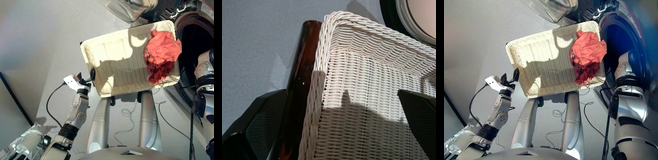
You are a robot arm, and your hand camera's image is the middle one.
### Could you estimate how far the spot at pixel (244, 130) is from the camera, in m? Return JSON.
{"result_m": 0.060}

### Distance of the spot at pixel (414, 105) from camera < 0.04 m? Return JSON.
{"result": false}

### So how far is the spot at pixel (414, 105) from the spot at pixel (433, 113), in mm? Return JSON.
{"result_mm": 13}

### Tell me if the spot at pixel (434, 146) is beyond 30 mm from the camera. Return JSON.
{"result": true}

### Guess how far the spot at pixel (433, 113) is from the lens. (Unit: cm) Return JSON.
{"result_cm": 7.0}

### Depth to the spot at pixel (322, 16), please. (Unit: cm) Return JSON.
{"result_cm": 57.1}

